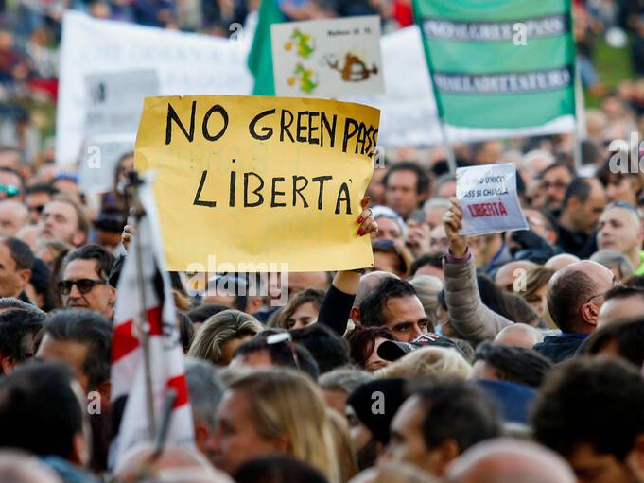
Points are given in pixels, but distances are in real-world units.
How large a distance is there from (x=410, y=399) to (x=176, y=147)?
3.46 meters

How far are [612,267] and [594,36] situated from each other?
22.7 meters

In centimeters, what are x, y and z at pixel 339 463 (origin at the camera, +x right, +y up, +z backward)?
(6, -72, -646)

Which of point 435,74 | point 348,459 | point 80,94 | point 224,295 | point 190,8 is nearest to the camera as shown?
point 348,459

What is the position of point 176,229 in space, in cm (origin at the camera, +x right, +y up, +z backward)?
(-63, 5, -867)

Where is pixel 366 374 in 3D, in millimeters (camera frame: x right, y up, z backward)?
(159, -477, -7195)

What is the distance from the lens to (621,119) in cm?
2312

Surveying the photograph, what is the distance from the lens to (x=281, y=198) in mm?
8844

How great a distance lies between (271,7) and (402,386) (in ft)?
28.6

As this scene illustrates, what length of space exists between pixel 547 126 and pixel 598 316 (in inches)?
247

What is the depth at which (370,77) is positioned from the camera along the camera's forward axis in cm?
1321

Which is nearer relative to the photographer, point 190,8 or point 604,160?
point 604,160

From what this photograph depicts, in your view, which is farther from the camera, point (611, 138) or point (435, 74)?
point (611, 138)

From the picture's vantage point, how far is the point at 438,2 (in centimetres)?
1489

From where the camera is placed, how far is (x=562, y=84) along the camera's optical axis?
1465 centimetres

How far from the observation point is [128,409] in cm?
600

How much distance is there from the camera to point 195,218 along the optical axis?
28.7 feet

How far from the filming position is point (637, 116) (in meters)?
27.2

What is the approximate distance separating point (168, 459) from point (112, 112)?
10.2 metres

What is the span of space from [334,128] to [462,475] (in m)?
4.60

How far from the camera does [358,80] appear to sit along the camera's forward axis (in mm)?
13225

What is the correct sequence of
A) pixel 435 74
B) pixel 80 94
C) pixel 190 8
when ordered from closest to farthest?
pixel 435 74 < pixel 80 94 < pixel 190 8

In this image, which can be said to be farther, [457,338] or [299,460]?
[457,338]
